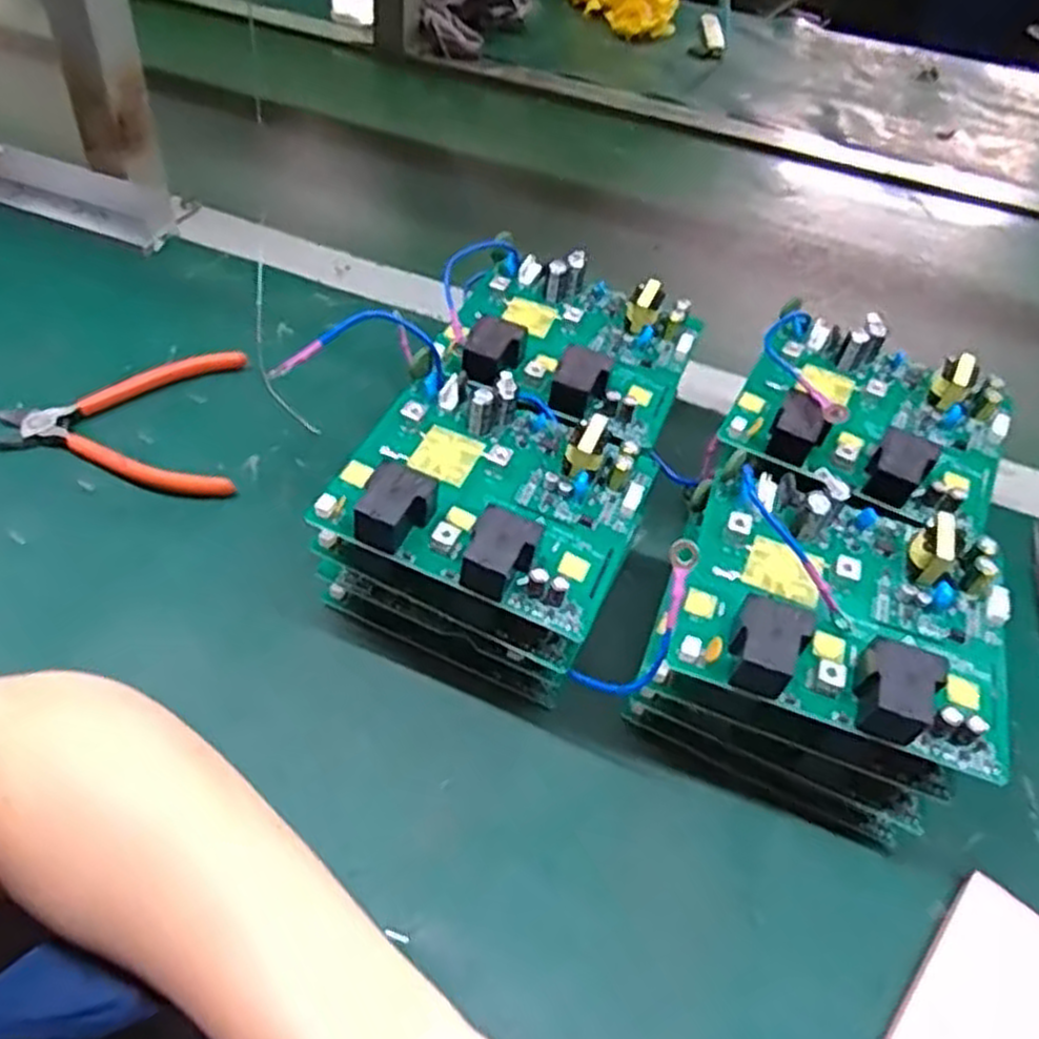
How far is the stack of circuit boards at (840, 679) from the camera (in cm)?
36.7
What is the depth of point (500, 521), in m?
0.35
